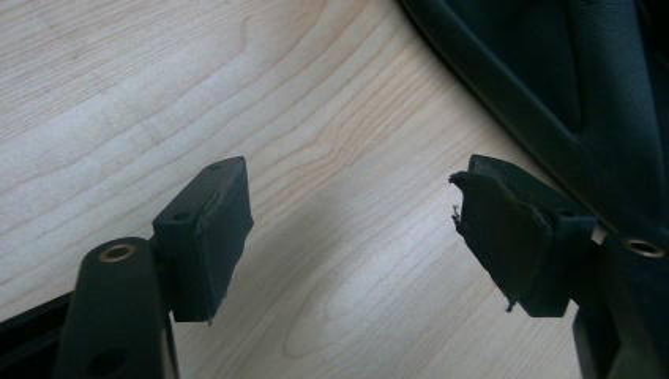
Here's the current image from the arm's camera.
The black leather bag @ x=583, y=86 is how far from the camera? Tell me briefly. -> Looks like 17 cm.
